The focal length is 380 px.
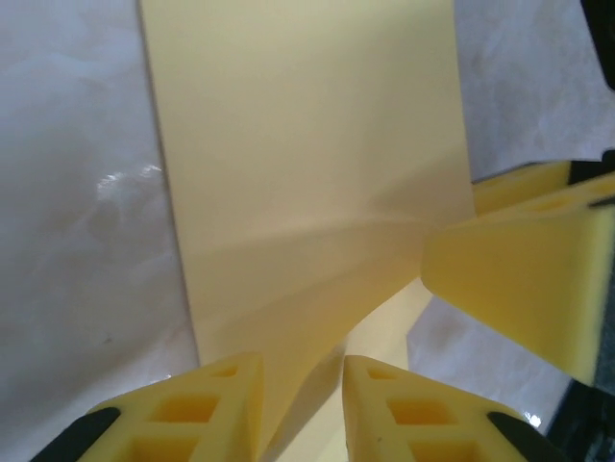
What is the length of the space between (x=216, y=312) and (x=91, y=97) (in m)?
0.068

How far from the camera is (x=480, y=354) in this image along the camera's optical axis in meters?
0.211

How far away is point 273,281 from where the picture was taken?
0.129 meters

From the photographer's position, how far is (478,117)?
19.3 cm

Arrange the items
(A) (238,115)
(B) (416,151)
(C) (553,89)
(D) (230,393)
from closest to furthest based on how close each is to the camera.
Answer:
1. (D) (230,393)
2. (A) (238,115)
3. (B) (416,151)
4. (C) (553,89)

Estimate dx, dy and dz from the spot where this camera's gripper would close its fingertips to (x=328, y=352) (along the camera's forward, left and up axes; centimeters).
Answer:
(5.2, -1.0, -1.1)

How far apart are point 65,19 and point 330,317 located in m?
0.121

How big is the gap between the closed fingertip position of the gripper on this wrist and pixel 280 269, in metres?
0.044

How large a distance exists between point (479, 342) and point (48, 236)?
0.208m

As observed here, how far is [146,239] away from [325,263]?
2.58 inches

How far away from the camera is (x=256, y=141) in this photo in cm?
12.2

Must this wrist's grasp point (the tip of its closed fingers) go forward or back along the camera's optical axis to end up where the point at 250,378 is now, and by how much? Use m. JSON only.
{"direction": "back", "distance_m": 0.017}

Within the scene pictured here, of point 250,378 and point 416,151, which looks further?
point 416,151

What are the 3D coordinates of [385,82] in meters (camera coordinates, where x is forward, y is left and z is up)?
(0.156, -0.035, 0.063)

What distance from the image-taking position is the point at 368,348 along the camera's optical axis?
0.160 metres

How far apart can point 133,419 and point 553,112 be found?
0.928ft

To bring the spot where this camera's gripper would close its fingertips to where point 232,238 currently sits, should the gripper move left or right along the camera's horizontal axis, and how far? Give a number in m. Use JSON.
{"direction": "left", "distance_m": 0.023}

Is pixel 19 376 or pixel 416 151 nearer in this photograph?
pixel 19 376

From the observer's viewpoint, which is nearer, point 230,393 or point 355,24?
point 230,393

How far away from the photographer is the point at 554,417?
0.280 metres

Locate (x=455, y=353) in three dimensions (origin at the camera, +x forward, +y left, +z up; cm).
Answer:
(19.6, -8.0, -6.2)

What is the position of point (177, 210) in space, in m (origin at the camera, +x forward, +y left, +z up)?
(0.108, 0.035, 0.007)

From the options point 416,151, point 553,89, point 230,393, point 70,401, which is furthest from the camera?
point 553,89

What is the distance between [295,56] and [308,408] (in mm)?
126

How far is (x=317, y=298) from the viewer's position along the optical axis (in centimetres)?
14.1

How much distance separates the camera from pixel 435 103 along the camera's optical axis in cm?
17.7

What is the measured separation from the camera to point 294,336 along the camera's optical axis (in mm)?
136
